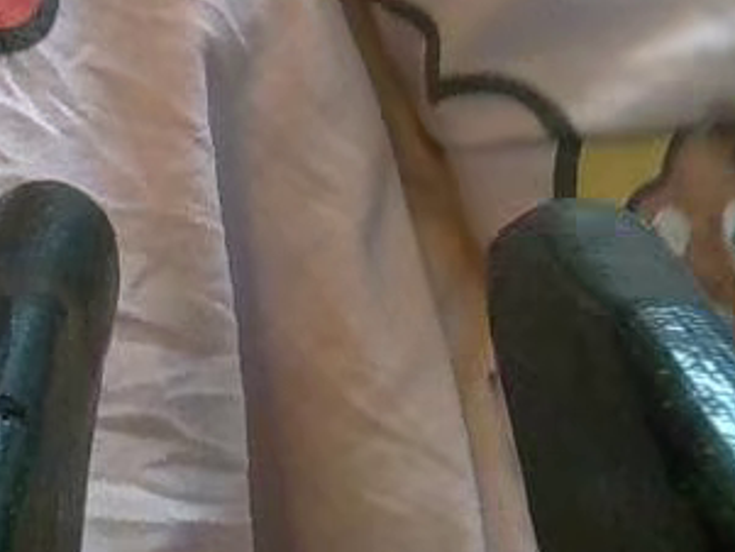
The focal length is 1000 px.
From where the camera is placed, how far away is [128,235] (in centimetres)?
15.7

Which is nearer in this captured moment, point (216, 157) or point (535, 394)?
point (535, 394)

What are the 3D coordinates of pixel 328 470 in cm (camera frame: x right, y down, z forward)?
(-0.8, 3.4, 18.1)

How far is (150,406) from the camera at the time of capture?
0.156 metres

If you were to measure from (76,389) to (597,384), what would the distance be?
0.042 meters

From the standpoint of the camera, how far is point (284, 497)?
0.179 m

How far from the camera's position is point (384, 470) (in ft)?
0.603

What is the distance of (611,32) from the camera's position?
0.638 ft

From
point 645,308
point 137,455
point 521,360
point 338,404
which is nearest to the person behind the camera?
point 645,308

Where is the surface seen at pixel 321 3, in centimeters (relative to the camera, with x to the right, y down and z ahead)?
(-0.9, -5.1, 18.4)

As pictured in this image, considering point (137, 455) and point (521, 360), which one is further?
point (137, 455)

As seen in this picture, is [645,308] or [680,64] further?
[680,64]

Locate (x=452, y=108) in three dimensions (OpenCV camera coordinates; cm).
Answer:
(1.6, -3.2, 19.5)

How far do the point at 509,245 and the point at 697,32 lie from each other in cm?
12.0

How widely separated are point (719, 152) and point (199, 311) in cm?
11.3

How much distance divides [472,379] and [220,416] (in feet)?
0.181

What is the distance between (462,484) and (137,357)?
0.068 meters

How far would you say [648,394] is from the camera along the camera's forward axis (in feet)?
0.233

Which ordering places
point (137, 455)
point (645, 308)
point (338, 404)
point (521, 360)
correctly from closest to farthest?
point (645, 308) < point (521, 360) < point (137, 455) < point (338, 404)

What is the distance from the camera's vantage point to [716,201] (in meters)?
0.209

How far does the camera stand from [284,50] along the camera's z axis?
0.586 ft

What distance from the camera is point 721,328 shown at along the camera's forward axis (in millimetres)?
75

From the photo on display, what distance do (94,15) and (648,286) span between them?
113mm
